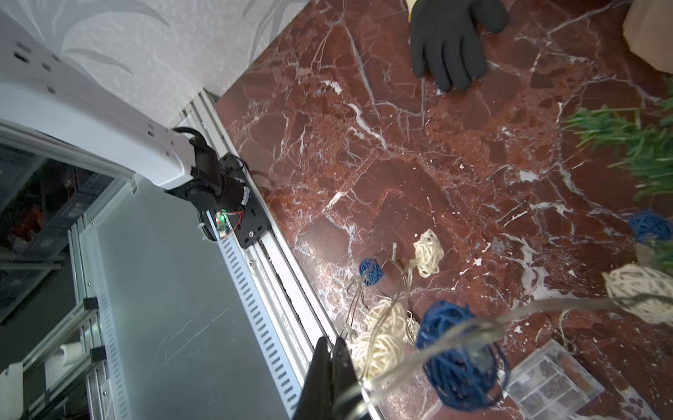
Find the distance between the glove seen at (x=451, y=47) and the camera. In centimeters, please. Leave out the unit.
35.9
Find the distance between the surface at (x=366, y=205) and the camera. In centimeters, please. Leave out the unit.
38.6
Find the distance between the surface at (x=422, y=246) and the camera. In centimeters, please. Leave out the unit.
34.0
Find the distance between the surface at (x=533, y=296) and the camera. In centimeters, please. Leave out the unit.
28.6
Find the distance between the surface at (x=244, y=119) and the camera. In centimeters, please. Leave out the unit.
52.8
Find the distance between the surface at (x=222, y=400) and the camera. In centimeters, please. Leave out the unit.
40.5
